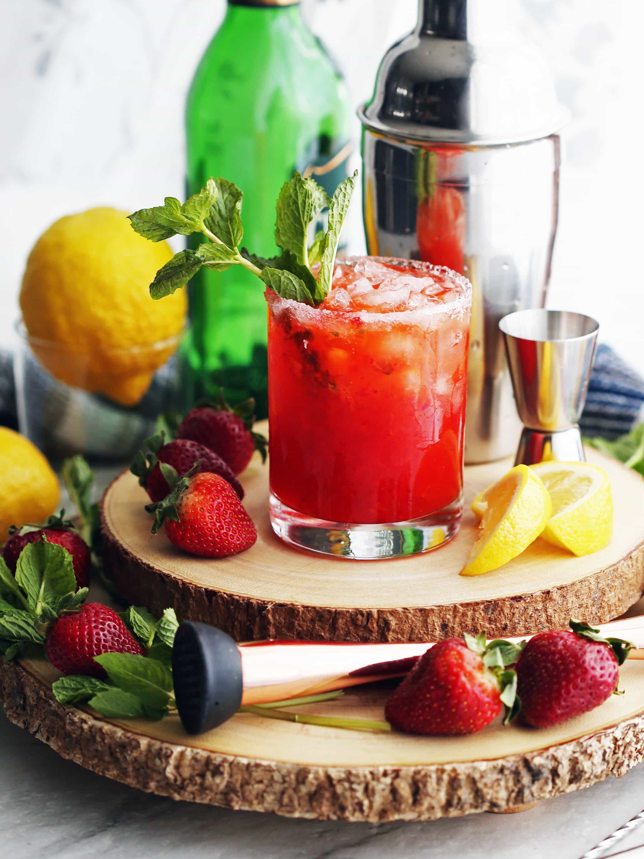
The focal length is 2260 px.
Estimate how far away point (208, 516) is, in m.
0.894
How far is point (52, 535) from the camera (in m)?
0.915
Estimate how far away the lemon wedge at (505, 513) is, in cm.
89.1
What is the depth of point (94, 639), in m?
0.849
